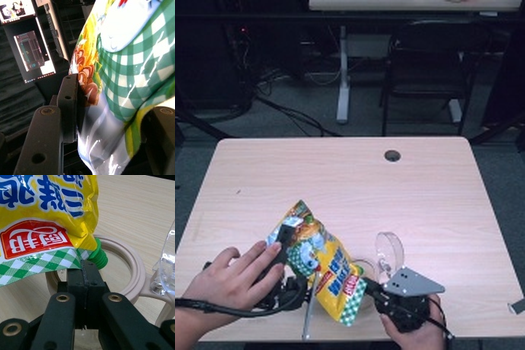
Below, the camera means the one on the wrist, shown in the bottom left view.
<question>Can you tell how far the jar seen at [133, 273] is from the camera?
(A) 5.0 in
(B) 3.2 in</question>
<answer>A</answer>
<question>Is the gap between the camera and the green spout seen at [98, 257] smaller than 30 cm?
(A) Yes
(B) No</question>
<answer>A</answer>
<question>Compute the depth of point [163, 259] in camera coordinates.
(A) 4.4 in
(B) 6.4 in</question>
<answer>A</answer>
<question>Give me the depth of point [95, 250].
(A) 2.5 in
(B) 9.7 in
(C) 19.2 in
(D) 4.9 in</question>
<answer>D</answer>
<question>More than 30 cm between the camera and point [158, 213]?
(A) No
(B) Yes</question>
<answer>B</answer>
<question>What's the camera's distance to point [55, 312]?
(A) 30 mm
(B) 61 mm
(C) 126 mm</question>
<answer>B</answer>
